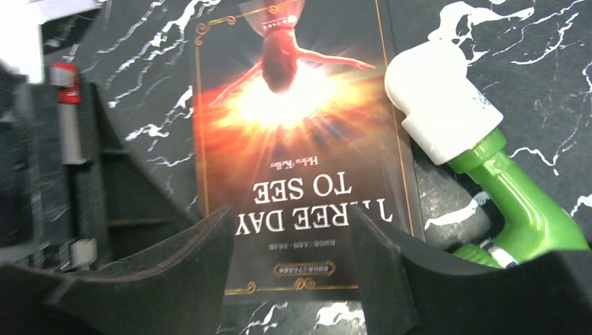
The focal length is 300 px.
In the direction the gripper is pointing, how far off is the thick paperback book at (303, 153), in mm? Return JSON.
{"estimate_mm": 52}
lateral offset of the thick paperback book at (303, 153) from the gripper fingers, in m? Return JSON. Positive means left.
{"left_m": -0.013}
